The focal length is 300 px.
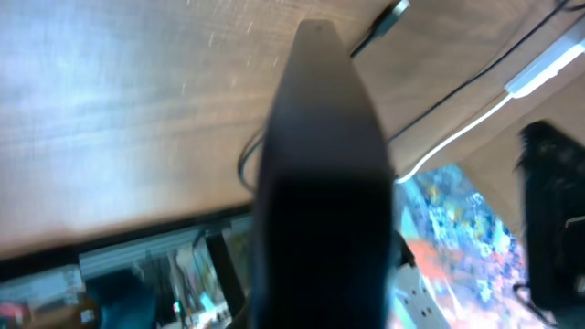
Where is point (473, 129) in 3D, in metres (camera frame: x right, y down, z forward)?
(0.385, -0.077, 0.632)

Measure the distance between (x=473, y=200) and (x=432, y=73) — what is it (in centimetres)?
72.1

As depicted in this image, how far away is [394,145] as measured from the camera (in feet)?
1.62

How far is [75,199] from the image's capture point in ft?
0.81

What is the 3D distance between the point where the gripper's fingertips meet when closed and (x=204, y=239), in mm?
331

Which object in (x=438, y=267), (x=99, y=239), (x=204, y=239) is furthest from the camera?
(x=438, y=267)

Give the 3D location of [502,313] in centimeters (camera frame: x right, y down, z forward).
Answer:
(62.6, 44.3, 88.0)

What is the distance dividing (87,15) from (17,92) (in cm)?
5.9

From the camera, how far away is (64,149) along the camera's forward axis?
199mm

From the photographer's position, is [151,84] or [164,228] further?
[164,228]

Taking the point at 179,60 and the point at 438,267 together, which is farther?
the point at 438,267

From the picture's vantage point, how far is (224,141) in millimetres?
274

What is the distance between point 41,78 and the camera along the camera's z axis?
0.15 meters

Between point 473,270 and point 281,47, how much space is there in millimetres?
1012

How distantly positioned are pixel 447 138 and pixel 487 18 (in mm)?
339

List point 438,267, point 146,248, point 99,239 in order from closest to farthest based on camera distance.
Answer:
point 99,239 < point 146,248 < point 438,267

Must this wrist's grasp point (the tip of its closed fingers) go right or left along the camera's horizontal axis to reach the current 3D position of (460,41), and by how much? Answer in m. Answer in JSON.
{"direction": "right", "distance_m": 0.177}

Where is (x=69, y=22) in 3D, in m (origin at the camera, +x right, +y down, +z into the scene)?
(-0.105, -0.067, 0.138)

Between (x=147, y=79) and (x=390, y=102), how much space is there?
273 mm

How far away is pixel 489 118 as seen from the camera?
62.3 centimetres

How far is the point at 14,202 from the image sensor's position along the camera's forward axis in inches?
8.65

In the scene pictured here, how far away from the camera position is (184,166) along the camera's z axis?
279 millimetres

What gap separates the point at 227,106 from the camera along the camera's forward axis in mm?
236

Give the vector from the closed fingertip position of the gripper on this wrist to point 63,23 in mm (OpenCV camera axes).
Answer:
(-106, -100, 42)

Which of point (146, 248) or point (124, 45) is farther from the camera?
point (146, 248)

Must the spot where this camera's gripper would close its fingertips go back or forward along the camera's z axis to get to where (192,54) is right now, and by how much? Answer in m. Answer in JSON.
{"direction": "forward", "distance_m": 0.086}

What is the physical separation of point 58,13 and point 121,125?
83mm
